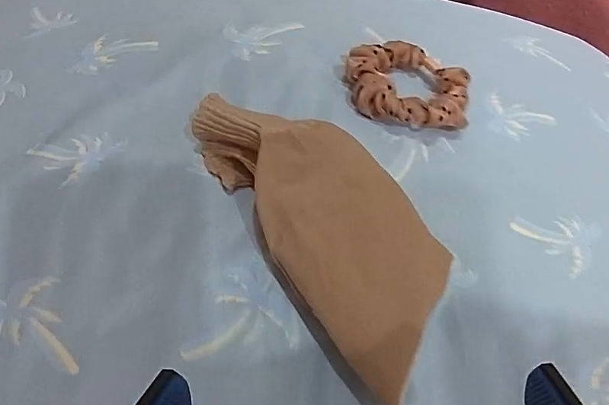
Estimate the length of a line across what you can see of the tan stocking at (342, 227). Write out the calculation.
True span ≈ 6.2 cm
Edge pixels: (276, 272), (401, 187)
Span in the image = √((401 - 276)² + (272 - 187)²) = 151 px
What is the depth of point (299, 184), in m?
0.18
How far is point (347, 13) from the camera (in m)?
0.29
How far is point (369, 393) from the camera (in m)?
0.17
